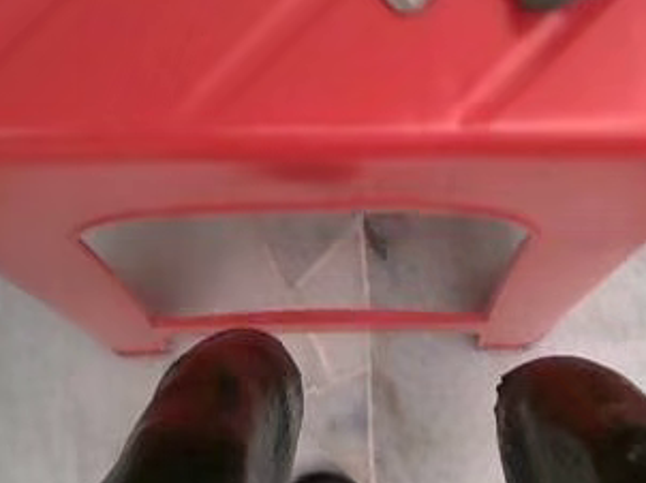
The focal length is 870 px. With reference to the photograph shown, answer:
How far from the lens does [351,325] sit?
0.54m

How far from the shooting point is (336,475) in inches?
24.63

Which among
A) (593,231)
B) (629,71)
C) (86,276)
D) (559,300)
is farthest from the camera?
(559,300)

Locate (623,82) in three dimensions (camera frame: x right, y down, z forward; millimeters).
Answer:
(72, -38, 209)

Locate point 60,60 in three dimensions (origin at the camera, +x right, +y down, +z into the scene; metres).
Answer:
(-0.065, -0.044, 0.220)

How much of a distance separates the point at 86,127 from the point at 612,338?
51.2 centimetres

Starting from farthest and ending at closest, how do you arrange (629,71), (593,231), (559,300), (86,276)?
(559,300) → (86,276) → (593,231) → (629,71)

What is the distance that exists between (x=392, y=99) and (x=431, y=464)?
1.529 feet

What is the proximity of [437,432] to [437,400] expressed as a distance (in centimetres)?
2.4

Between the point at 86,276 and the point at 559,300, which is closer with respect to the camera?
the point at 86,276

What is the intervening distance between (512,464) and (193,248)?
55.7 centimetres

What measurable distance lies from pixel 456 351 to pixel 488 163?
0.44m

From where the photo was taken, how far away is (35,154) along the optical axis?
219 millimetres

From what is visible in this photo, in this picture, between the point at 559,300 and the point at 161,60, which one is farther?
the point at 559,300

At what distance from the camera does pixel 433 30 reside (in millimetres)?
212

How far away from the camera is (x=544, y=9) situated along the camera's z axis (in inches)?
8.23

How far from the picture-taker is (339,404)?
63.6 centimetres

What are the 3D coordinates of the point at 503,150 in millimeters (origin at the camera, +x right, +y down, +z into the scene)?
(44, -22, 212)

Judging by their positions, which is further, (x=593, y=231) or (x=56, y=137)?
(x=593, y=231)

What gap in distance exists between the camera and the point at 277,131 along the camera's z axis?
21.3 cm

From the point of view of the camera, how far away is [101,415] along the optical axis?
2.105 feet

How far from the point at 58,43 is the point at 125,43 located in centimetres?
1.7

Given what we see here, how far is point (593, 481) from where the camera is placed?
0.229 feet
